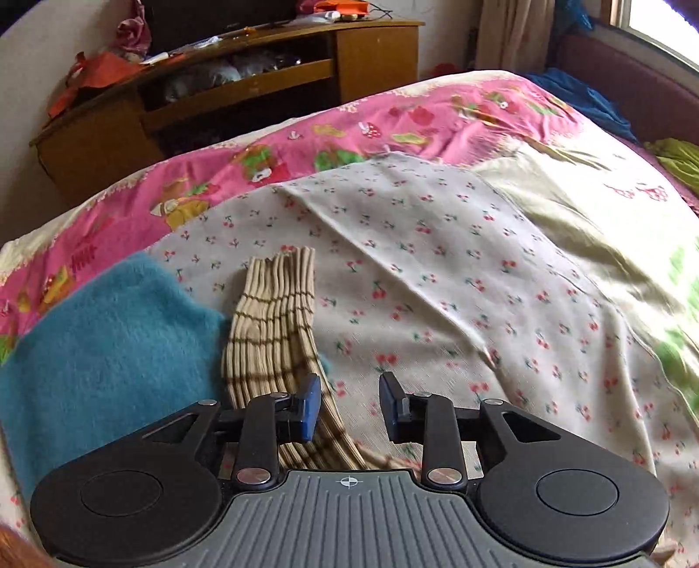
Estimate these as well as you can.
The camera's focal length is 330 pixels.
In this image, the depth of point <144, 247> is roughly 13in.
Point <365, 200> appears at a camera distance of 14in.
Point <500, 223> sits 12in from the camera.
The z-distance from the camera to point <569, 133> is 22in.
The distance of point <500, 223> from point <572, 356> is about 6in.
The distance from the camera to point <572, 356> is 10in.
Straight-line distance, point <144, 247> to point <569, 133>: 34in.
